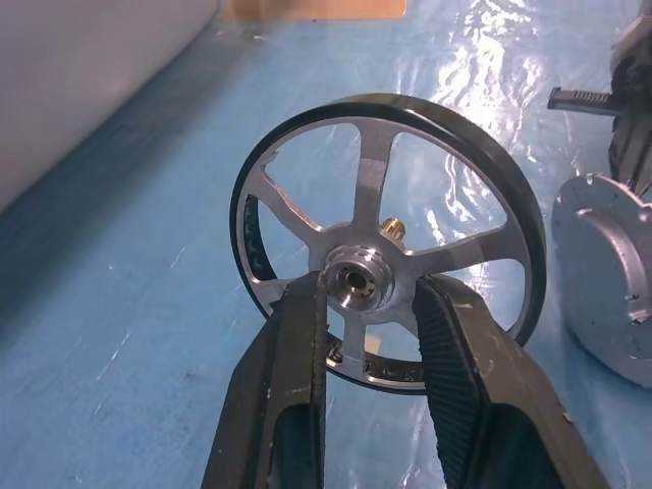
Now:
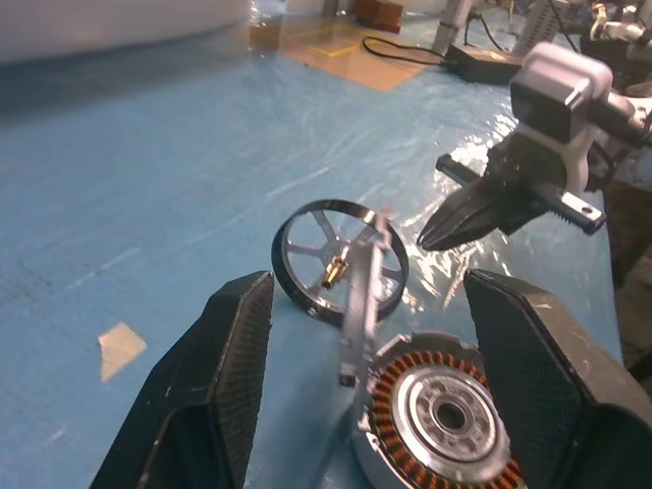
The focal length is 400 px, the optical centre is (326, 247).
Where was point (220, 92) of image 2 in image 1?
[262, 86]
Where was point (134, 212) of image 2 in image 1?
[285, 233]
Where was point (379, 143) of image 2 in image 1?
[432, 76]
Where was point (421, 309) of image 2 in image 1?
hidden
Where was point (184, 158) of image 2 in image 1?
[284, 166]
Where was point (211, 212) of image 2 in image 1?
[343, 207]
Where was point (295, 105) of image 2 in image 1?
[335, 69]
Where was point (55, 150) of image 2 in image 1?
[179, 205]
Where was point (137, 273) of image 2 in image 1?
hidden
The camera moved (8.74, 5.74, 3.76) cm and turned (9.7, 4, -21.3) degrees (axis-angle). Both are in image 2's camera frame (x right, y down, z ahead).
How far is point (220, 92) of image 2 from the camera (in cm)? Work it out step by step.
Same point in image 1: (262, 86)
Lens distortion: small
Corrected for the turn = (262, 86) rotated by (-9.7, -4, 21.3) degrees = (286, 142)
Disparity in x = 286 - 220 = 66 px
Pixels from centre = 286 - 326 = -40 px
Depth = (focal length * move right - pixels from centre * move ahead) / disparity = (400 * 8.74 - (-40) * 3.76) / 66 = (3496 - (-150.4)) / 66 = 3646.4 / 66 = 55.2 cm
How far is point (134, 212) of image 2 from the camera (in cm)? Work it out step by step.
Same point in image 1: (285, 233)
Lens distortion: small
Corrected for the turn = (285, 233) rotated by (-9.7, -4, 21.3) degrees = (252, 280)
Disparity in x = 252 - 134 = 118 px
Pixels from centre = 252 - 326 = -74 px
Depth = (focal length * move right - pixels from centre * move ahead) / disparity = (400 * 8.74 - (-74) * 3.76) / 118 = (3496 - (-278.24)) / 118 = 3774.24 / 118 = 32.0 cm
